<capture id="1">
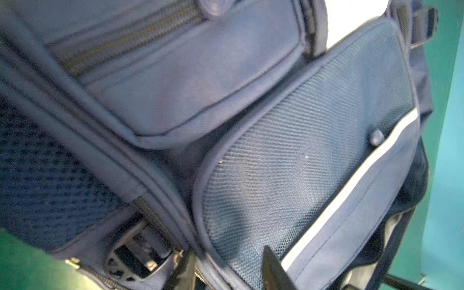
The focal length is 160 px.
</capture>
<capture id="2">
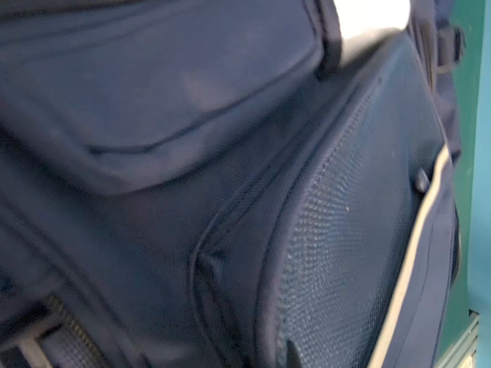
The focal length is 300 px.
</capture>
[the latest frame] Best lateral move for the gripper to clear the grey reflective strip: left.
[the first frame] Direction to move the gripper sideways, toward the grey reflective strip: right.
